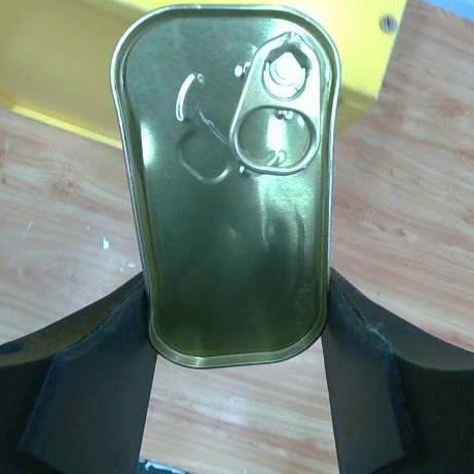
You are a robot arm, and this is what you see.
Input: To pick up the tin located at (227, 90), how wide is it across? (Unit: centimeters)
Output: About 5.4 centimeters across.
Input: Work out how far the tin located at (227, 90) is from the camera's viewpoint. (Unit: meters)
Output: Depth: 0.099 meters.
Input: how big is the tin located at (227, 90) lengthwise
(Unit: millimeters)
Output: I'd put the tin located at (227, 90) at 97 millimeters.
